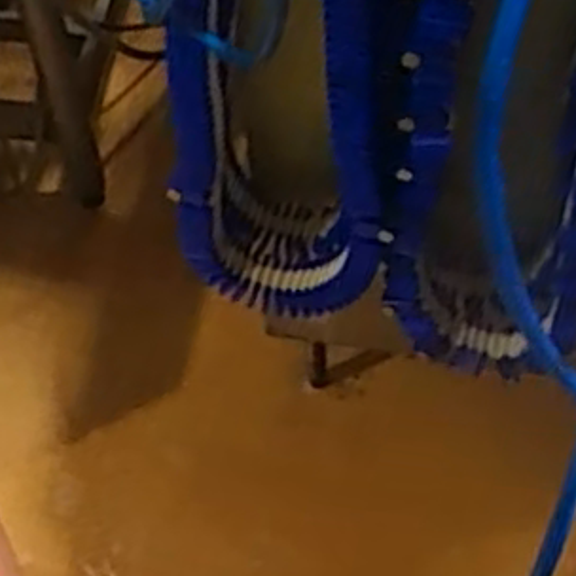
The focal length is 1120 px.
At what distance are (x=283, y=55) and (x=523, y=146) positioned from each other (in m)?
0.247

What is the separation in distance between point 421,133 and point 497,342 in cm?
30.3

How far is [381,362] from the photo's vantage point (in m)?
1.475

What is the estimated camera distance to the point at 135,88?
179.1cm

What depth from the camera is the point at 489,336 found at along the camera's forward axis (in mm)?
1034

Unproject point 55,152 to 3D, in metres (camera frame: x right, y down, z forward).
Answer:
(-0.336, -0.195, 1.631)

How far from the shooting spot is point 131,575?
4.410 feet

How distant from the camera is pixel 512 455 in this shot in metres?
1.375

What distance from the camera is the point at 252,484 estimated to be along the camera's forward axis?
1.393 metres

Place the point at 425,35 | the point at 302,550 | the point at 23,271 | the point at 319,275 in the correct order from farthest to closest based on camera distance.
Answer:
the point at 23,271 → the point at 302,550 → the point at 319,275 → the point at 425,35

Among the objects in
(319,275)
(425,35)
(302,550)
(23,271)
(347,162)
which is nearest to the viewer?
(425,35)

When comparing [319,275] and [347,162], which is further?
[319,275]

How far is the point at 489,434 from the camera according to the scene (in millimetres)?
1394

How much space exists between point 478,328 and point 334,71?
0.374 meters

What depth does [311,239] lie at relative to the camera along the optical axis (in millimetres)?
1019

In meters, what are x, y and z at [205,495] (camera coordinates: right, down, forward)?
(-0.104, 0.260, 1.392)

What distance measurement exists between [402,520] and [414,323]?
43.6 cm

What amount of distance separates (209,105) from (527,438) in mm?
726

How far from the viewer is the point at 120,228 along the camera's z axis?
1.680 meters

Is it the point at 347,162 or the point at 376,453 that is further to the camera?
the point at 376,453

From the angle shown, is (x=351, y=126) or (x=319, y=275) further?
(x=319, y=275)

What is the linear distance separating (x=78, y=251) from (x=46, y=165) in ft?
0.430

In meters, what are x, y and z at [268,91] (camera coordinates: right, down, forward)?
(-0.016, -0.154, 0.899)
